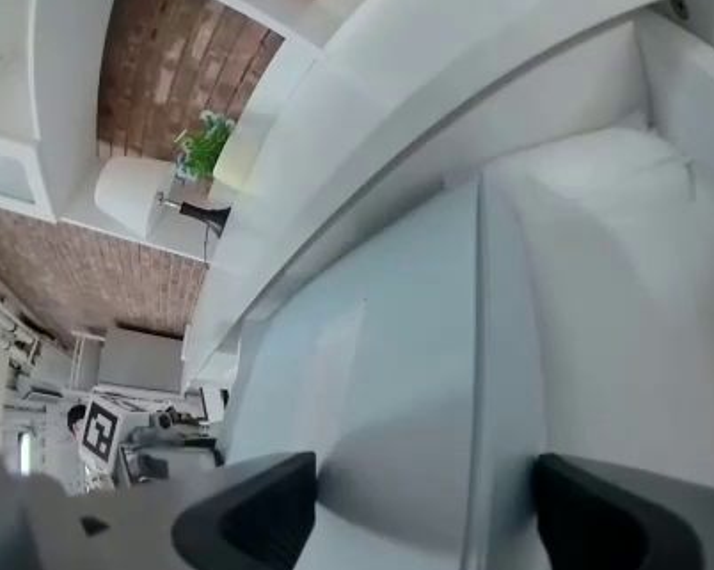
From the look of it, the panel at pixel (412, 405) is 8.0 cm from the camera.
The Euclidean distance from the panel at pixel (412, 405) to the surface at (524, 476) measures 4.2 cm.
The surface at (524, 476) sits 5.6 cm from the camera.
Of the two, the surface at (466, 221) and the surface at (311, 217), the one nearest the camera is the surface at (466, 221).
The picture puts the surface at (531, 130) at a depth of 13.1 cm.
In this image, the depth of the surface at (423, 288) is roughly 10.4 cm.
